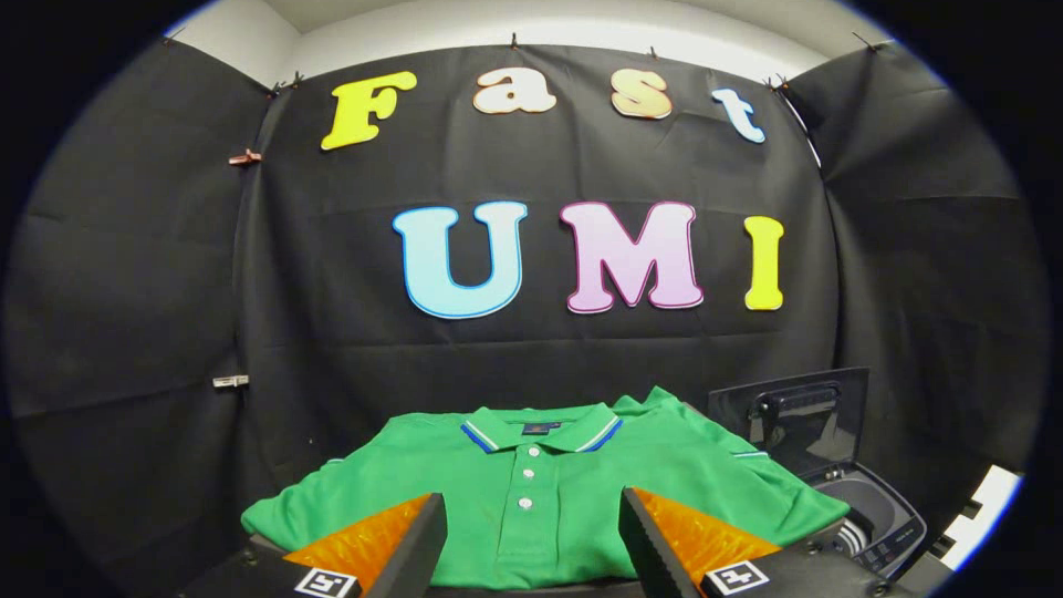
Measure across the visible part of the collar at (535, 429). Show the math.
Actual size ~ 15.3 cm
Edges: (465, 432), (618, 426)
Apparent size = sqrt((618 - 465)**2 + (432 - 426)**2) = 153 px
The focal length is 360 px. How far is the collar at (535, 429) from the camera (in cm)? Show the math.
Depth = focal length * actual size / apparent size = 360 * 15.3 / 153 = 36.0 cm
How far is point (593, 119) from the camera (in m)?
0.796
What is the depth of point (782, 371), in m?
0.901
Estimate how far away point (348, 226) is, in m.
0.810
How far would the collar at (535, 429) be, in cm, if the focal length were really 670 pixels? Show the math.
Depth = focal length * actual size / apparent size = 670 * 15.3 / 153 = 67.0 cm
